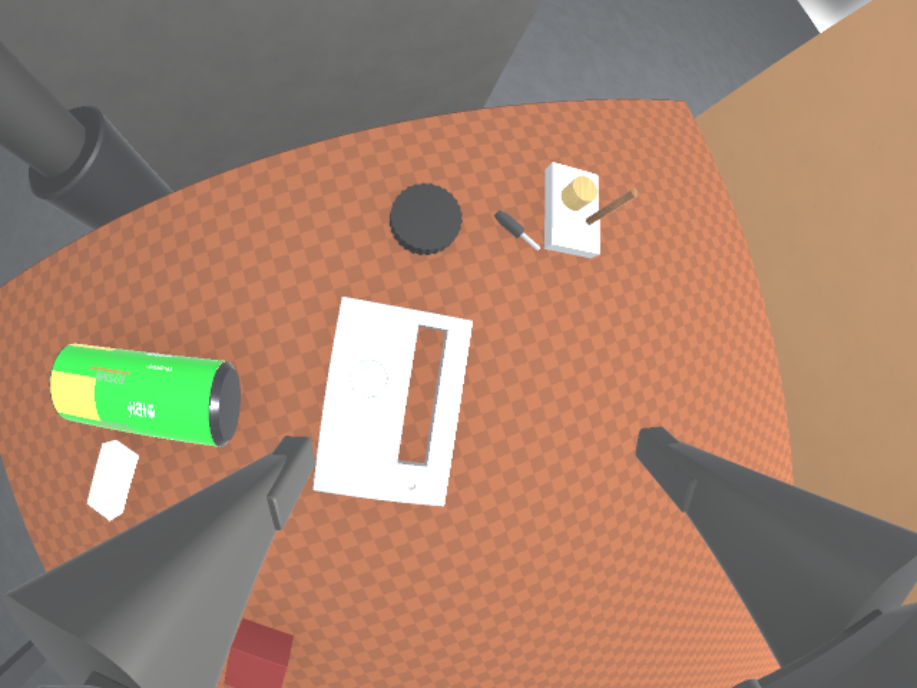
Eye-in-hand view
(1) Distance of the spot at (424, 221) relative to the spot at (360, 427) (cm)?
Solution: 14.5 cm.
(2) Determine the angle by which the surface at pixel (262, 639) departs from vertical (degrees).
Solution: 0°.
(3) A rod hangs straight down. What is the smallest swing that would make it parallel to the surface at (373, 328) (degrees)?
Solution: 90°.
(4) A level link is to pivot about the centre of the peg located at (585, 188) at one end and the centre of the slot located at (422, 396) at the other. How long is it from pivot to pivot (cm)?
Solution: 19.1 cm.
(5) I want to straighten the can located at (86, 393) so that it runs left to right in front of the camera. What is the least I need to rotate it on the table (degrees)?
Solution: 4°.
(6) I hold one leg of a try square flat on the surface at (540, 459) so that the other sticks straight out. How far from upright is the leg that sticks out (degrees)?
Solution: 0°.
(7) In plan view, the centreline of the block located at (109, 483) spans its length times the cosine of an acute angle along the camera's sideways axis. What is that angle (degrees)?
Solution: 64°.
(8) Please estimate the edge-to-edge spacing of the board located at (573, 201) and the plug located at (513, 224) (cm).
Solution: 0.6 cm.
